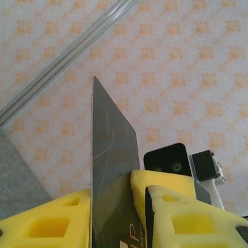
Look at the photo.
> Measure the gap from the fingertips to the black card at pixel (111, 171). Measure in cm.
Right now, the black card at pixel (111, 171) is 1.3cm from the gripper tips.
